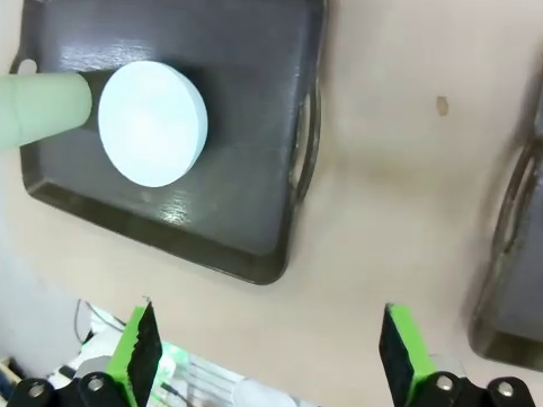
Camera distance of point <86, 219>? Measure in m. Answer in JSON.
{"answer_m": 0.456}
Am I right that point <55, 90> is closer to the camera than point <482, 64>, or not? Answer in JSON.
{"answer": false}
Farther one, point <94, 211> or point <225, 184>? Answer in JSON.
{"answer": "point <94, 211>"}
